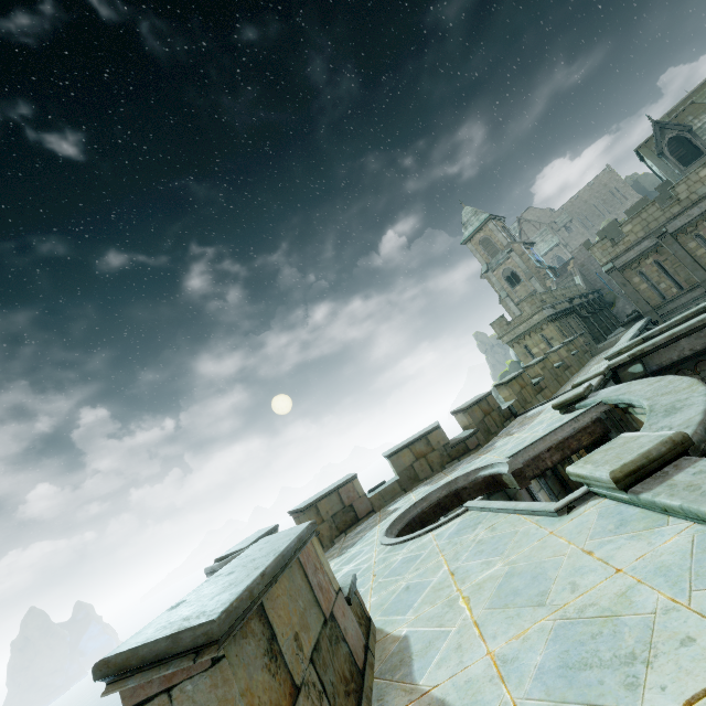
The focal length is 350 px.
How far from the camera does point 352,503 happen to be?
11.7 m

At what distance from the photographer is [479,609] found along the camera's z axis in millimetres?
3406

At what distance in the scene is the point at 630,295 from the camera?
23812 millimetres

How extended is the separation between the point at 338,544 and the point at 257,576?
9.19 m

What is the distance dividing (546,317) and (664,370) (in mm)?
16212

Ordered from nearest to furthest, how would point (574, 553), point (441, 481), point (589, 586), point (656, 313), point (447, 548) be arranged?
1. point (589, 586)
2. point (574, 553)
3. point (447, 548)
4. point (441, 481)
5. point (656, 313)

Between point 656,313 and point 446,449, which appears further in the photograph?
point 656,313

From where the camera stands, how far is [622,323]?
88.3 feet

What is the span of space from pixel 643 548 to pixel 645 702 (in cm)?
142

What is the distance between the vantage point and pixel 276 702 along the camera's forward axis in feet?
6.40

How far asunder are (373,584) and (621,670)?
427 cm

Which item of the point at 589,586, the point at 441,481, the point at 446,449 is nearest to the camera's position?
the point at 589,586

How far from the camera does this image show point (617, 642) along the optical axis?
2238 mm

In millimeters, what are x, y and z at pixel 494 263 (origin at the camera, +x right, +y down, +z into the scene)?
(20555, -13037, 51188)

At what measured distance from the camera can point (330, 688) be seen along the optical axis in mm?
2529

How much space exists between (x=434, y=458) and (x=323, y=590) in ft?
32.1

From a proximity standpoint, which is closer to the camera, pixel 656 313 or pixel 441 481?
pixel 441 481

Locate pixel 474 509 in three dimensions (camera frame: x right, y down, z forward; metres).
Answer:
(2.16, 2.77, 6.26)

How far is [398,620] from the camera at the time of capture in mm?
4094

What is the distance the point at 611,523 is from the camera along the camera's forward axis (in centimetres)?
352

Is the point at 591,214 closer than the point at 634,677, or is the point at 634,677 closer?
the point at 634,677

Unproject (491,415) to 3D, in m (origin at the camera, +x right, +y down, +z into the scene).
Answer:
(5.34, 2.40, 13.61)

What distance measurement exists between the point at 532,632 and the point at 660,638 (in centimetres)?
90
